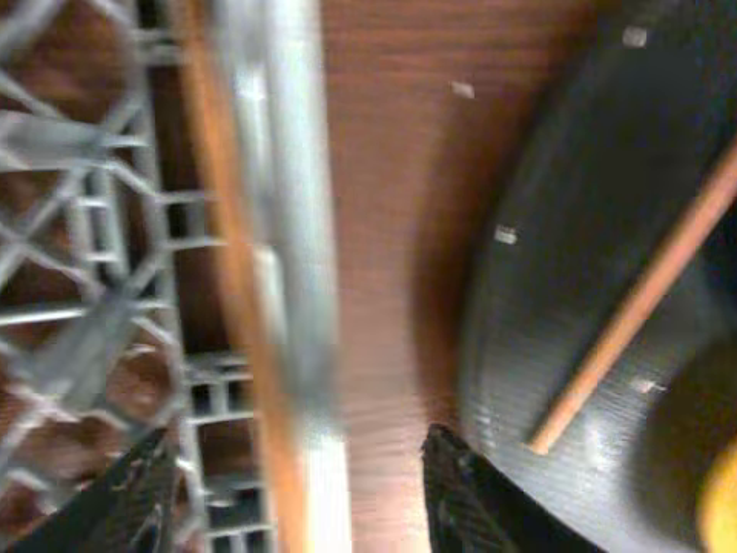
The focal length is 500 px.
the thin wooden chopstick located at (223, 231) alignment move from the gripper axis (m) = 0.028 to the left and 0.009 up
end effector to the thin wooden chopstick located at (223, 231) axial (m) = 0.096
